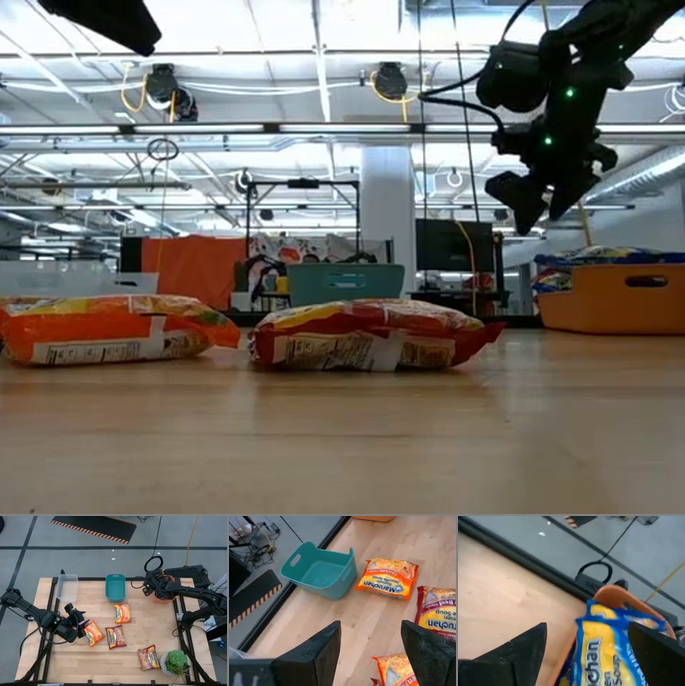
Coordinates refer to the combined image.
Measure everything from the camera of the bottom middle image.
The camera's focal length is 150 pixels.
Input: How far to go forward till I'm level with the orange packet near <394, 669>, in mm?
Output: 116 mm
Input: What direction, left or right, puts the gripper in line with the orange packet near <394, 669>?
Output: right
